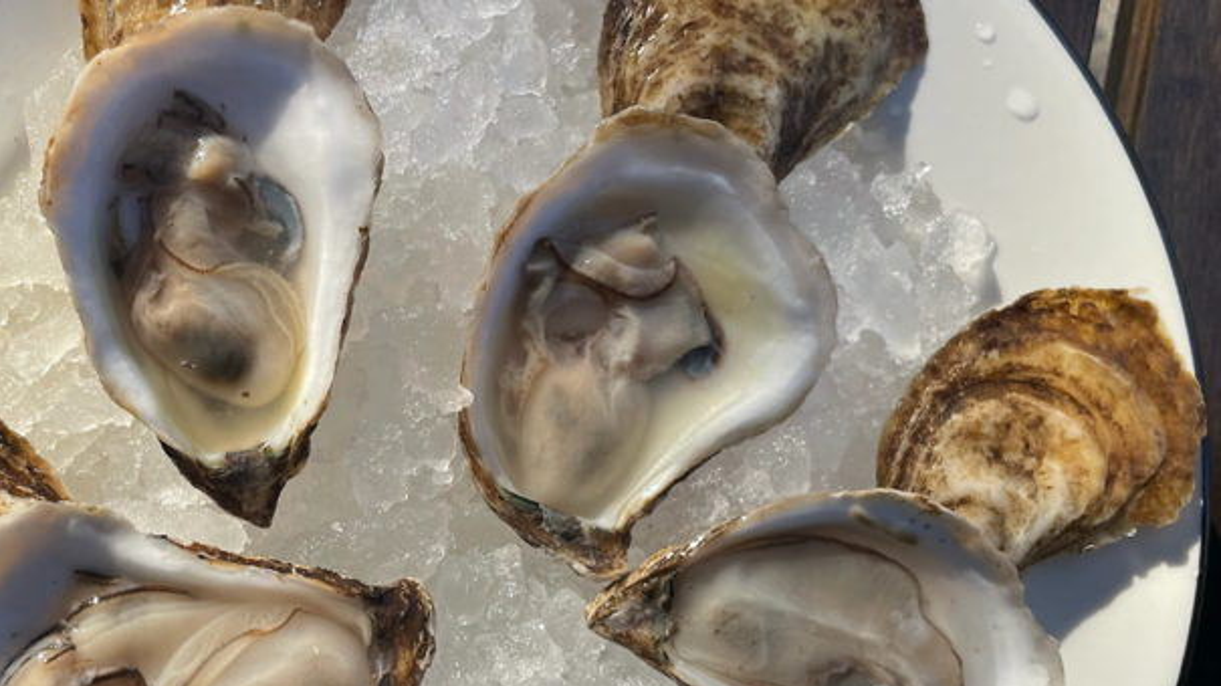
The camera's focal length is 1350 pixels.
Input: Tell me the distance from the viewpoint to the brown oyster shell located at x=1018, y=434.
Output: 229 mm
Input: Is the brown oyster shell located at x=1018, y=434 more than 28 mm wide, edge to edge?
Output: yes
Input: How long does the oyster located at x=218, y=235 measure from end to end?
Output: 81 mm
Input: how far between the brown oyster shell located at x=1018, y=434 and the oyster shell located at x=852, y=648
Output: 50 mm
Input: Planning a pinch grasp: is the oyster located at x=218, y=235 narrower than the 25 mm finger gap?
Output: no
Input: How far does the oyster shell located at x=852, y=648 lie from the point of view of this shot?
Output: 211 mm
